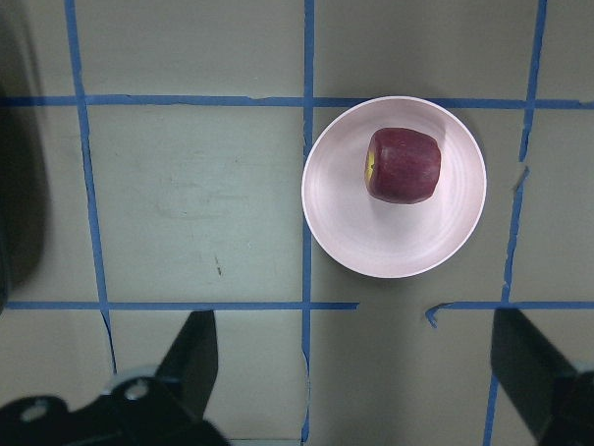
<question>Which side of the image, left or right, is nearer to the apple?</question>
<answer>right</answer>
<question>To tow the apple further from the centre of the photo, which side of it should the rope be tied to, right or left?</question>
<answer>right</answer>
